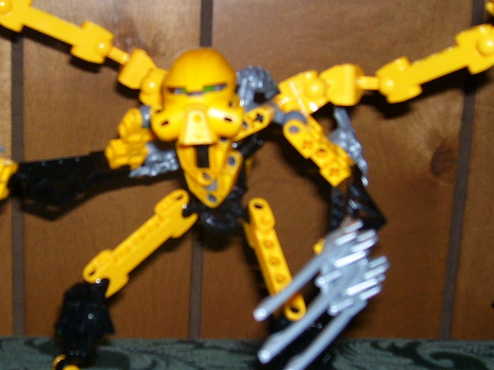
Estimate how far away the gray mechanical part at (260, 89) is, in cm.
40.3
